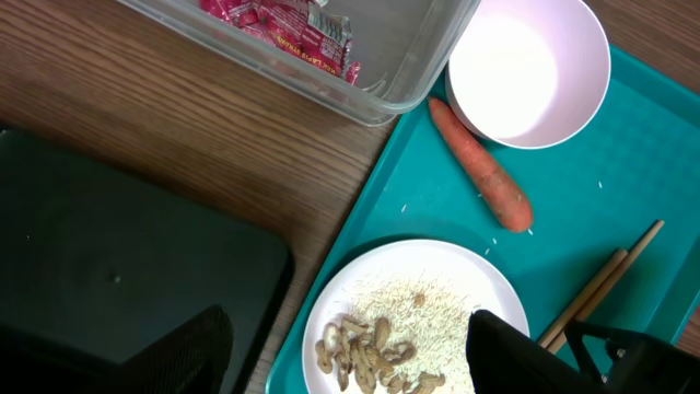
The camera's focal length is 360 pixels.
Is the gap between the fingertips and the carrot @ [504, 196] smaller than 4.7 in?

no

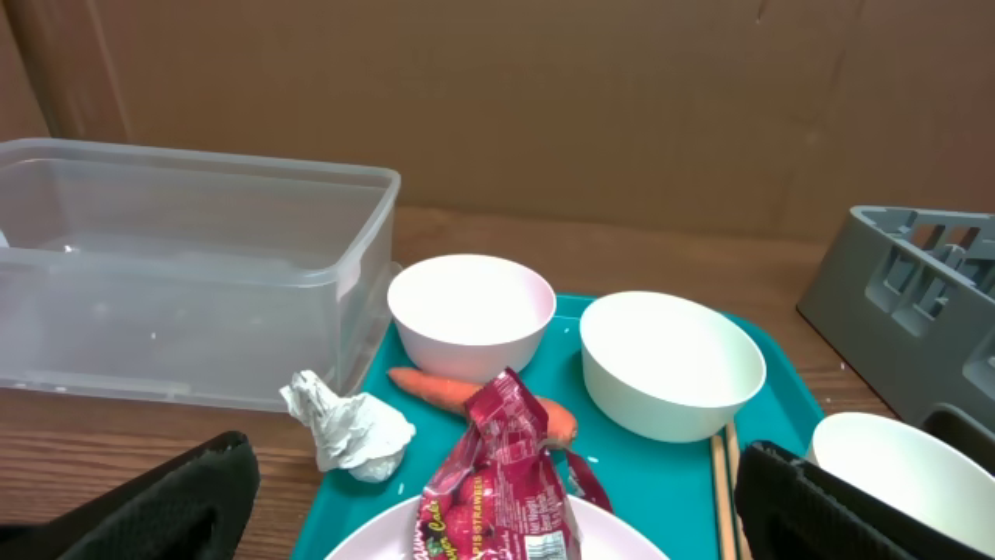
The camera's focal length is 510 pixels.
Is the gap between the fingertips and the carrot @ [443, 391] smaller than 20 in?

yes

